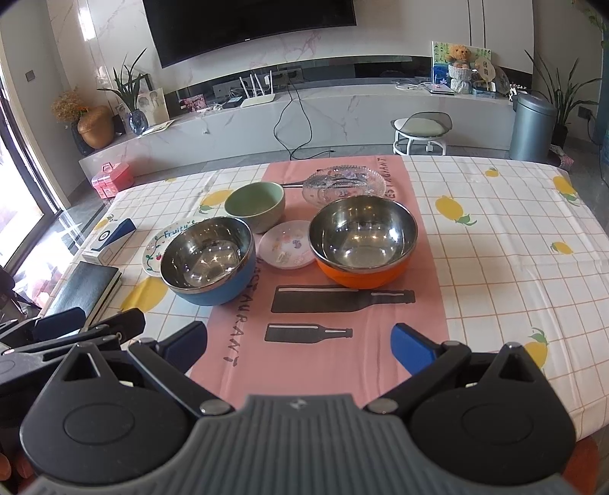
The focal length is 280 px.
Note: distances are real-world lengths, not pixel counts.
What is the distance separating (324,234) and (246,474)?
0.32m

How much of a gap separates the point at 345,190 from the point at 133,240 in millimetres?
428

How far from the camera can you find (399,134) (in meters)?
1.30

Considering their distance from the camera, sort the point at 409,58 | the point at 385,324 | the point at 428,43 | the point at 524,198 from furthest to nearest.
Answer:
the point at 409,58, the point at 428,43, the point at 524,198, the point at 385,324

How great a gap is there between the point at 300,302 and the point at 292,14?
151.6 centimetres

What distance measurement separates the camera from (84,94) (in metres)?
1.49

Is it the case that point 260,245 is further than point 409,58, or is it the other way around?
point 409,58

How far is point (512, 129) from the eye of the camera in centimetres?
116.3

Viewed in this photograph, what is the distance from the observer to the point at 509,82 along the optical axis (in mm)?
1123

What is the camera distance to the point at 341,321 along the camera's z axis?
12.36 inches

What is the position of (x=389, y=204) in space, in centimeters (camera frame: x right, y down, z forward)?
(10.9, -6.5, 33.7)

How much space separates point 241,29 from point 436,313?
5.382ft

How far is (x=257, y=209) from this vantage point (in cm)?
46.5

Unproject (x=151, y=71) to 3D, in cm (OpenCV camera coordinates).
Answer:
(-100.4, -124.5, 142.6)

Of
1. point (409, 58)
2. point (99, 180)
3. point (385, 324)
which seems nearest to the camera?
point (385, 324)

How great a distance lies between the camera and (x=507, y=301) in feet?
0.93

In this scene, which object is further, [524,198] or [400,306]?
[524,198]

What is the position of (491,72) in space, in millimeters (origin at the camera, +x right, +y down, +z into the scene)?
(1092, -1052, 1097)

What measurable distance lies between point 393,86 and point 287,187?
129.3 centimetres

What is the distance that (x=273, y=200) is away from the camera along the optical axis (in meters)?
0.46

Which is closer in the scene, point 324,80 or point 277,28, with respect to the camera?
point 277,28

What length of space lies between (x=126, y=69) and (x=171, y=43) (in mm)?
447

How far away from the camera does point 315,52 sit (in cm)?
131.6
